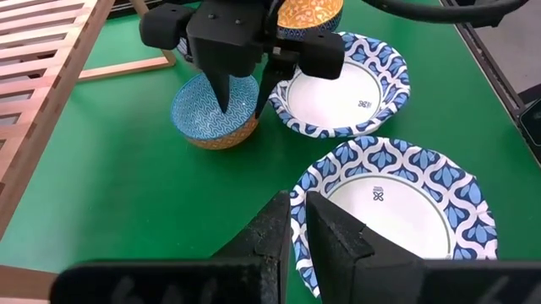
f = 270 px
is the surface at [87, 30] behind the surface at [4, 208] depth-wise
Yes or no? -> Yes.
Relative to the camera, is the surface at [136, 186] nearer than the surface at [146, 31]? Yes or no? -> No.
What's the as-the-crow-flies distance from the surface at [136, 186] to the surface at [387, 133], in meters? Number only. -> 0.351
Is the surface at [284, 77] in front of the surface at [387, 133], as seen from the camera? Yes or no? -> Yes.
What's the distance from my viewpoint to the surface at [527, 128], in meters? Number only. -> 0.310
